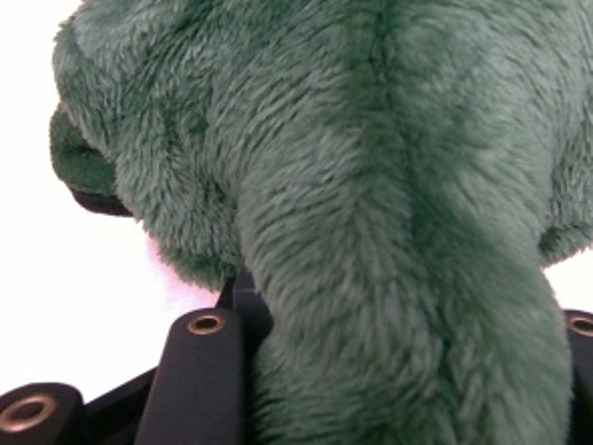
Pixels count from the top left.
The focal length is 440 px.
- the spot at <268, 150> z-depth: 7.9 centimetres
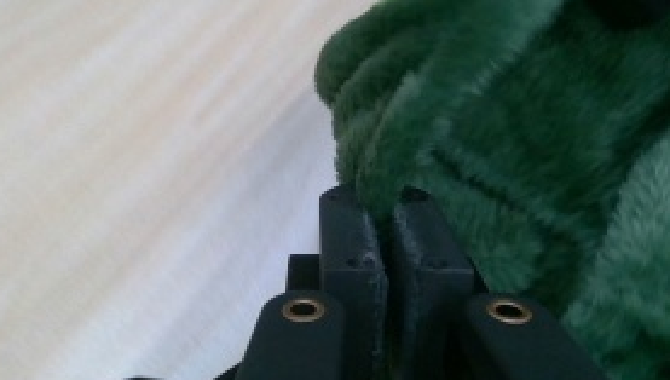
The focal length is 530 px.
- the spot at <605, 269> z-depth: 10.4 centimetres
